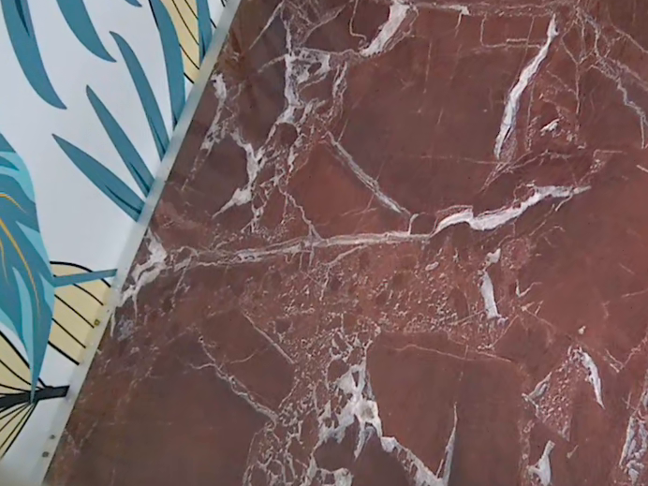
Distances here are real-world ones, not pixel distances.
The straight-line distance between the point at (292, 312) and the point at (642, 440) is 0.267 metres.
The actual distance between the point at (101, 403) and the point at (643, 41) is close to 0.519 metres.
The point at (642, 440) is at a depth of 0.356 metres.
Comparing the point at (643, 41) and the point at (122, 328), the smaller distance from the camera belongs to the point at (643, 41).
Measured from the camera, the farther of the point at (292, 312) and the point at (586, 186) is the point at (292, 312).
